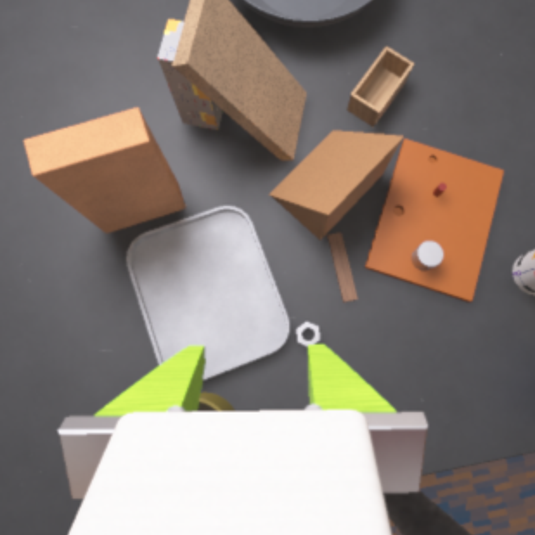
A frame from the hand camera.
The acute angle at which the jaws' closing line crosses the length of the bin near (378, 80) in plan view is 55°.
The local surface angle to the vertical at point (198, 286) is 90°.
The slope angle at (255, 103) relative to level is 59°.
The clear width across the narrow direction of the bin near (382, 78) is 3.6 centimetres.
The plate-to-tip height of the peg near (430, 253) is 3.2 centimetres.
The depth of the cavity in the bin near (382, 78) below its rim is 3.8 centimetres.
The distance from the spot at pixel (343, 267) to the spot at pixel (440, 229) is 13.2 centimetres.
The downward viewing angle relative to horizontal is 79°.
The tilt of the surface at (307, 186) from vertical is 38°.
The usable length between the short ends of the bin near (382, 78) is 7.9 centimetres.
